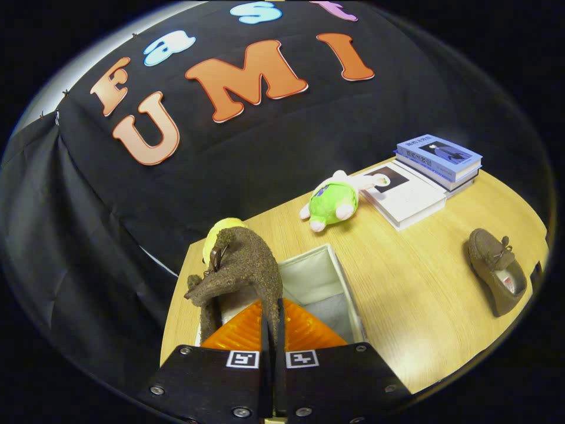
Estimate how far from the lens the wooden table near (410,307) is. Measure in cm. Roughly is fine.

24 centimetres.

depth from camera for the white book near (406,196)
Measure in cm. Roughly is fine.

42 centimetres.

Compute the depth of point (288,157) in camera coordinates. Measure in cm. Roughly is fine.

68 centimetres.

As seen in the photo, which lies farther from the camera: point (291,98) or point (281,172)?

Point (281,172).

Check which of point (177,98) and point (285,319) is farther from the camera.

Point (177,98).

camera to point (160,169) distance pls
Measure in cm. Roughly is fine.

64 centimetres.

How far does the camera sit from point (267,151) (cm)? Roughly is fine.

66 centimetres.

